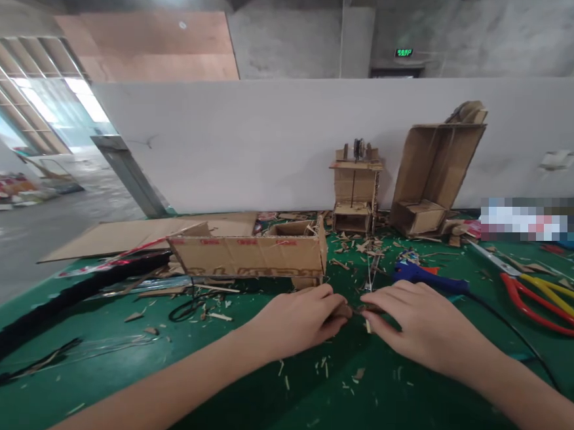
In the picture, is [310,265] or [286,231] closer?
[310,265]

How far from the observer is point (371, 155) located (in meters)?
0.408

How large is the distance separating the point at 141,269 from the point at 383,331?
1.377 feet

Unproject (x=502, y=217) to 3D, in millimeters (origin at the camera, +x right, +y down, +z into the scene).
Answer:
(531, 8, 429)

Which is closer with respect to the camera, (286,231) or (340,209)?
(286,231)

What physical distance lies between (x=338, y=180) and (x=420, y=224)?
22.4cm

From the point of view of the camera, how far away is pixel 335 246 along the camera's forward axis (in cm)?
44.7

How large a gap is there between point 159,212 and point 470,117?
78.4 cm

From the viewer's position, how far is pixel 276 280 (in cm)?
37.1

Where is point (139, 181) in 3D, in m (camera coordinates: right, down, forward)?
(-0.369, -0.112, 0.601)

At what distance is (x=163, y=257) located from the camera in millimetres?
422

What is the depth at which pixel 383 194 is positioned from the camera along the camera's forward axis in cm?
56.0

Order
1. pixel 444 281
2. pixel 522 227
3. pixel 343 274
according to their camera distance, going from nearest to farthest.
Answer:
pixel 444 281, pixel 343 274, pixel 522 227

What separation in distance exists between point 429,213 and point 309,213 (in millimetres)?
324

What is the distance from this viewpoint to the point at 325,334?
0.238m

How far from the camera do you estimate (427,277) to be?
0.963ft

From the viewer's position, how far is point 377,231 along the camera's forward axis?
488mm

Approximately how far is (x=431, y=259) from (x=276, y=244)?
320 millimetres

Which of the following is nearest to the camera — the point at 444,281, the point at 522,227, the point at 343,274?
the point at 444,281

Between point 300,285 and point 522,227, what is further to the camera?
point 522,227

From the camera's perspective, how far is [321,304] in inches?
9.53

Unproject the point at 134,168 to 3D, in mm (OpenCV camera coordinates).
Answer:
(-367, -150, 580)

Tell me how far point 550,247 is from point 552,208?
4.57 inches
